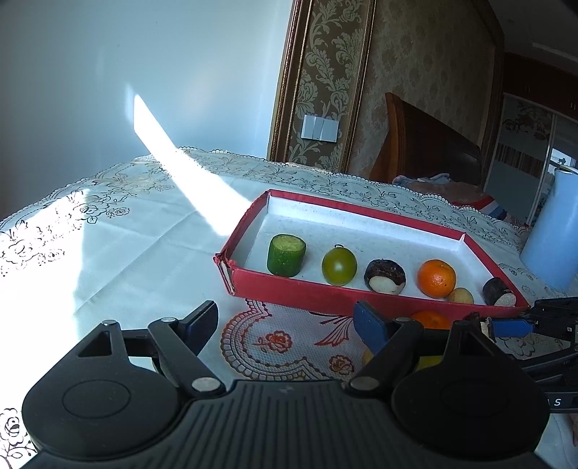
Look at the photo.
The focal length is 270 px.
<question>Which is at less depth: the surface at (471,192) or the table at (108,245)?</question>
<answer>the table at (108,245)</answer>
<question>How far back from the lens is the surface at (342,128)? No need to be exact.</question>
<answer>around 1024 mm</answer>
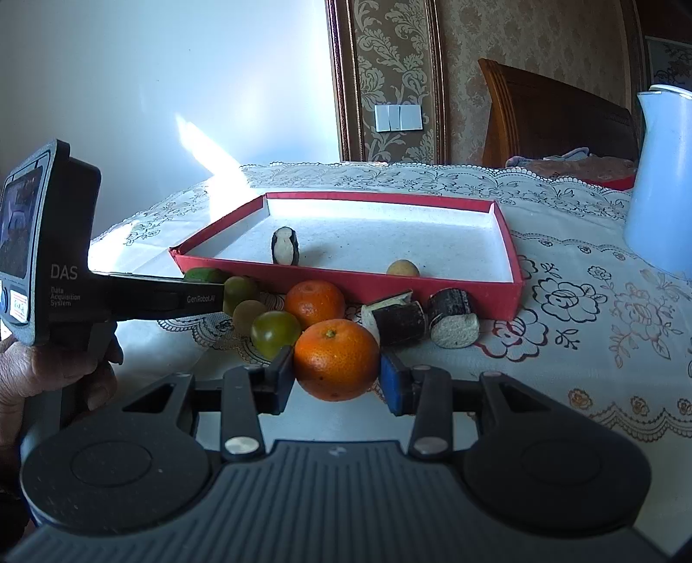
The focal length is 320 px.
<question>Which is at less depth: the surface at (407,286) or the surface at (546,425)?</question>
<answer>the surface at (546,425)</answer>
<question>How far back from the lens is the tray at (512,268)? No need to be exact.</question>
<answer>around 238 mm</answer>
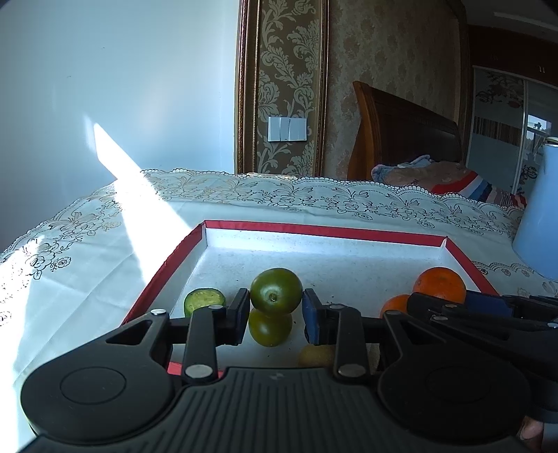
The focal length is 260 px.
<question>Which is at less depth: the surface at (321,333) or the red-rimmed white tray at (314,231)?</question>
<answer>the surface at (321,333)</answer>
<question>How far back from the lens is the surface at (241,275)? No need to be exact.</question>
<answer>around 265 mm</answer>
